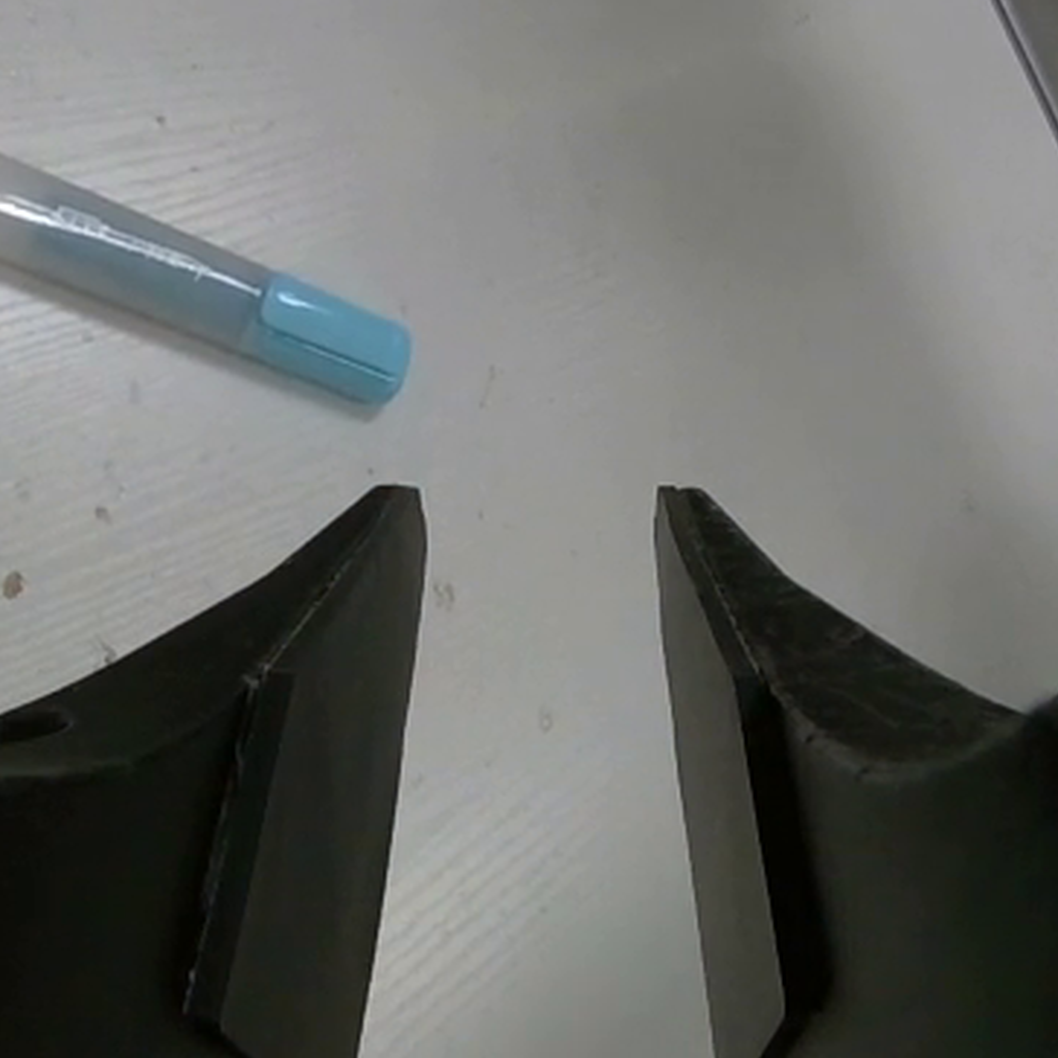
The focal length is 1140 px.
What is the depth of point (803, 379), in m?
0.430
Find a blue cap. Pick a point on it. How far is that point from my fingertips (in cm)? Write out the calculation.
Where the fingertips would meet: pixel (535, 507), depth ≈ 14.9 cm
Blue cap: pixel (318, 338), depth ≈ 29.4 cm
Ahead = object depth − fingertip depth = 29.4 − 14.9 = 14.5 cm
Right of the fingertips ≈ -6.2 cm
Down from the fingertips ≈ -2.8 cm
Distance = √(ahead² + right² + down²) = √(14.5² + (-6.2)² + (-2.8)²) = 16.0 cm
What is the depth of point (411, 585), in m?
0.139
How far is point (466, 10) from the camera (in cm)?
38.1
